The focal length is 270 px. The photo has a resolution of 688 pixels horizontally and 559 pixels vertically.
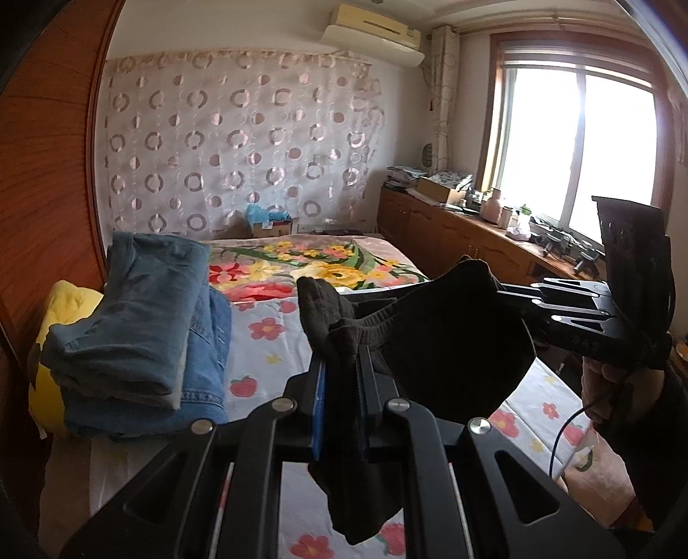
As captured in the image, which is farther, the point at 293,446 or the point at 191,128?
the point at 191,128

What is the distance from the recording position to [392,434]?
0.068 meters

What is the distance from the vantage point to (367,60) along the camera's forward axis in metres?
1.551

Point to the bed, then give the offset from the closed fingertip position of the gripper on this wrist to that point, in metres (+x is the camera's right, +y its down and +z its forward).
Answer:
[275,344], offset (-0.091, 0.045, 0.221)

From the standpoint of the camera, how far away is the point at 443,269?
1.736 m

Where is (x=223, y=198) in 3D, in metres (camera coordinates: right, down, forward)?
(-0.876, -0.655, 1.757)

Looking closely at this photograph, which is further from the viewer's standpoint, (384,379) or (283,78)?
(283,78)

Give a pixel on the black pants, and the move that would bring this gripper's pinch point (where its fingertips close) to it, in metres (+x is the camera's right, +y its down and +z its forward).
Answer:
(452, 344), offset (0.081, 0.008, 0.048)

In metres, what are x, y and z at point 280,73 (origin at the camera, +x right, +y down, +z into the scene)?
(-0.443, -1.538, 1.416)

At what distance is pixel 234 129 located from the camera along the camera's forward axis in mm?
1531

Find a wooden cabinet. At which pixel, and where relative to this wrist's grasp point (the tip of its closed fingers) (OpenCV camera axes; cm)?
(452, 240), offset (73.3, -33.8, 149.6)

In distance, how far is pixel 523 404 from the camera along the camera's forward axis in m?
0.280

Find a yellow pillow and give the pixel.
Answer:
(64, 301)

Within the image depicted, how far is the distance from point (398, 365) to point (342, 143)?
207.6 cm

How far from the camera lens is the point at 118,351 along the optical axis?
0.137 meters

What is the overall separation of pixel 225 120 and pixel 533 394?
6.844 ft

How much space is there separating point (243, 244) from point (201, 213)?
77.2 centimetres

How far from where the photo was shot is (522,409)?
27.3 centimetres

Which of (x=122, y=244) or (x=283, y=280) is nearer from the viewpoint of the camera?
(x=122, y=244)

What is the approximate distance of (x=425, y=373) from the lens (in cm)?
16.8

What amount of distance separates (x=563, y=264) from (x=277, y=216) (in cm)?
193.9
